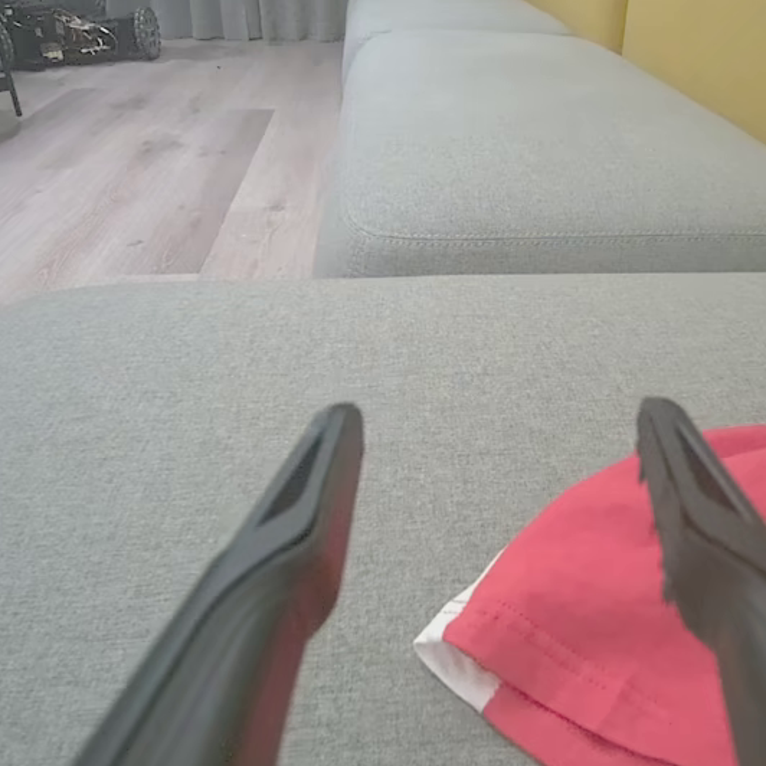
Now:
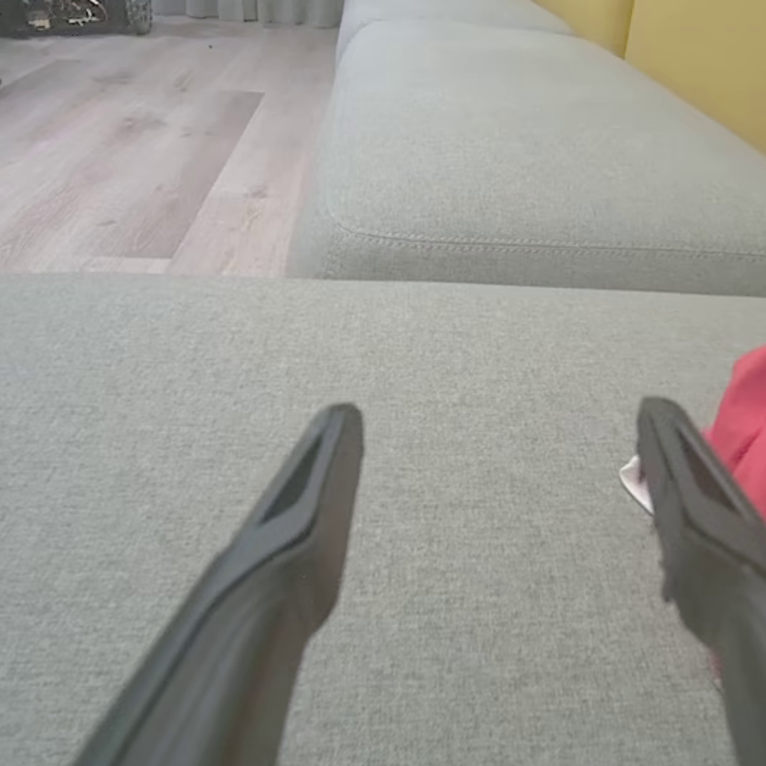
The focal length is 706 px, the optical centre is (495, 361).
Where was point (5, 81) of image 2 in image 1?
[25, 113]
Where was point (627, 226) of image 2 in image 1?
[627, 215]
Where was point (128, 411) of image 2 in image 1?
[201, 393]
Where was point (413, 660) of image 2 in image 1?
[458, 570]
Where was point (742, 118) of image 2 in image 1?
[736, 106]
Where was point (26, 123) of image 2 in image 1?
[50, 152]
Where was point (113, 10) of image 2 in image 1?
[122, 38]
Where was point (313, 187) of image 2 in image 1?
[334, 196]
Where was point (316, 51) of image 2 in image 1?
[321, 65]
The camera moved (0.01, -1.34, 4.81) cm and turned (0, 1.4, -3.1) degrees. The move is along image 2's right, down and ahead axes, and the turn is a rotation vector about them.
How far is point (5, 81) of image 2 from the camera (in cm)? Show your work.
Same point in image 1: (25, 113)
Lens distortion: too large to triangulate
Depth ≈ 202.9 cm
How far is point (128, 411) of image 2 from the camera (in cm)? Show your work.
Same point in image 1: (201, 393)
Lens distortion: small
Corrected for the turn = (201, 393) rotated by (0, -1.4, 3.1) degrees = (179, 377)
Shift in x = 179 - 128 = 51 px
Pixels from centre = 179 - 495 = -316 px
Depth = (focal length * move right - pixels from centre * move ahead) / shift = (706 * 0.01 - (-316) * 4.81) / 51 = (7.06 - (-1519.96)) / 51 = 1527.02 / 51 = 29.9 cm
